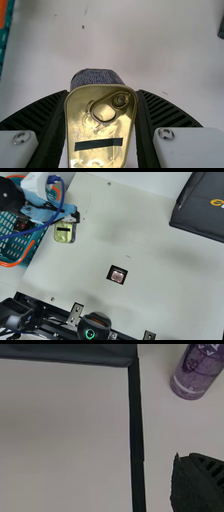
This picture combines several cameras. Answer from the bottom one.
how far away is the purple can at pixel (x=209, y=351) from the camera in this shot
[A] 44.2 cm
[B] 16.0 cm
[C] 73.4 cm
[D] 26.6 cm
[A]
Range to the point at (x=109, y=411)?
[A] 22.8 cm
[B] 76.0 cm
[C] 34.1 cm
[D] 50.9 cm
[D]
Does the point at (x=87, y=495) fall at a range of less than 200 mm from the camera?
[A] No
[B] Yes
[A]
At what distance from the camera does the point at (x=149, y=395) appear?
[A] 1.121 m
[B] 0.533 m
[B]
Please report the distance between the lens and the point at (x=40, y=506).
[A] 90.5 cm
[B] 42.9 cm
[B]
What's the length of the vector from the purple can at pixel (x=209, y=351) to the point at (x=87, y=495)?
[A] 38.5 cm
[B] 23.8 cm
[B]
